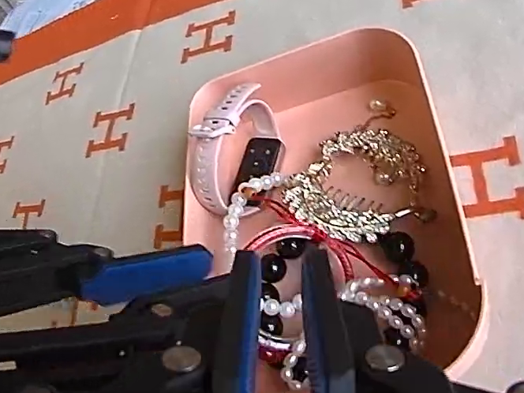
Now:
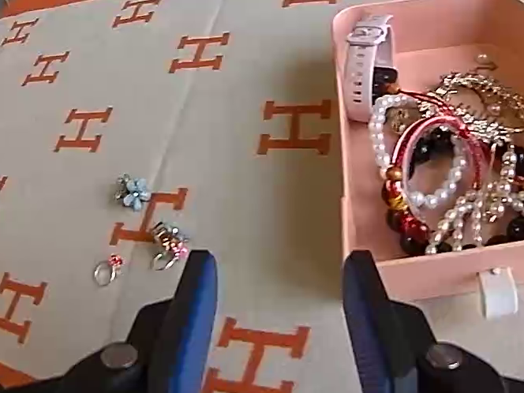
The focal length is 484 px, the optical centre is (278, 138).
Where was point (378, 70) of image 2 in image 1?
[254, 147]
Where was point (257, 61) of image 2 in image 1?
[156, 135]
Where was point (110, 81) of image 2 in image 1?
[44, 169]
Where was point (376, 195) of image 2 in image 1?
hidden
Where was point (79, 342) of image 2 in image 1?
out of view
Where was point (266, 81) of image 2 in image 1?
[162, 160]
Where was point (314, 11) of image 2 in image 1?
[209, 64]
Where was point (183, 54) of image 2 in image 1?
[97, 133]
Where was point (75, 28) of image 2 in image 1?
[18, 108]
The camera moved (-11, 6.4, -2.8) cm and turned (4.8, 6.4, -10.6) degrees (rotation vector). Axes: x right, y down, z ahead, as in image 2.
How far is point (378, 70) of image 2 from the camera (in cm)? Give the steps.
In image 1: (254, 147)
Lens distortion: small
Without the rotation = (254, 147) rotated by (-4.8, -6.4, 10.6) degrees = (194, 178)
Parallax in x = 194 - 378 = -184 px
Pixels from centre = 194 - 278 = -84 px
Depth = (focal length * move right - pixels from centre * move ahead) / parallax = (484 * (-11) - (-84) * (-2.8)) / (-184) = (-5324 - 235.2) / (-184) = -5559.2 / (-184) = 30.2 cm
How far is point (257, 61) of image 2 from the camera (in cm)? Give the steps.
In image 1: (156, 135)
Lens distortion: small
Without the rotation = (156, 135) rotated by (-4.8, -6.4, 10.6) degrees = (96, 148)
Parallax in x = 96 - 257 = -161 px
Pixels from centre = 96 - 278 = -182 px
Depth = (focal length * move right - pixels from centre * move ahead) / parallax = (484 * (-11) - (-182) * (-2.8)) / (-161) = (-5324 - 509.6) / (-161) = -5833.6 / (-161) = 36.2 cm
